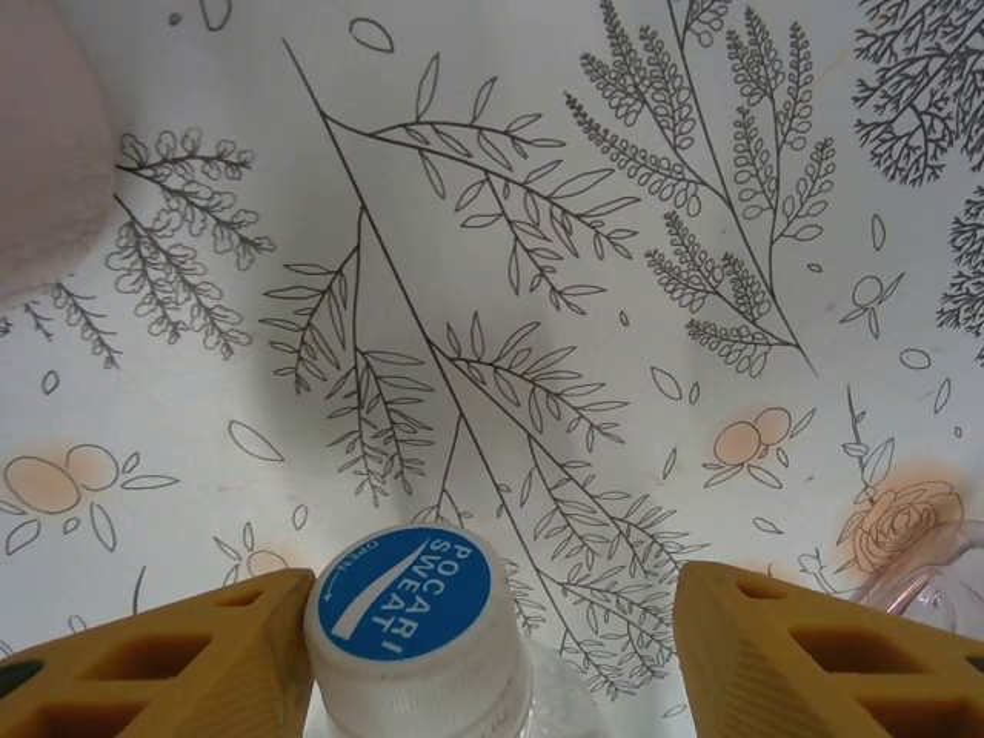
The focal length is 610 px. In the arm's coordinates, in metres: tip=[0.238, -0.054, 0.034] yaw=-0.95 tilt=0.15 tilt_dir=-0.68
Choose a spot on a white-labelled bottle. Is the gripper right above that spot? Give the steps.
White-labelled bottle: at (422, 654)
Spot straight below the gripper: (497, 594)
Error right in the image ~ -0.013 m
Error up in the image ~ 0.007 m, ignoring height (the point only appears below the landing spot because of the viewpoint)
Image right, in the arm's axes = (cos(yaw), sin(yaw)) = (cos(-0.95), sin(-0.95)) = (0.582, -0.813)
Image up, in the arm's axes = (-sin(yaw), cos(yaw)) = (0.813, 0.582)
Move = error right * image right + error up * image up = -0.013 * (0.582, -0.813) + 0.007 * (0.813, 0.582) = (-0.002, 0.015) m
Target = tip + move = (0.238, -0.054) + (-0.002, 0.015) = (0.236, -0.039) m
Distance to move = sqrt((-0.002)**2 + 0.015**2) = 0.015 m
Lined up (within 0.02 m)? 0.015 < 0.02, so yes
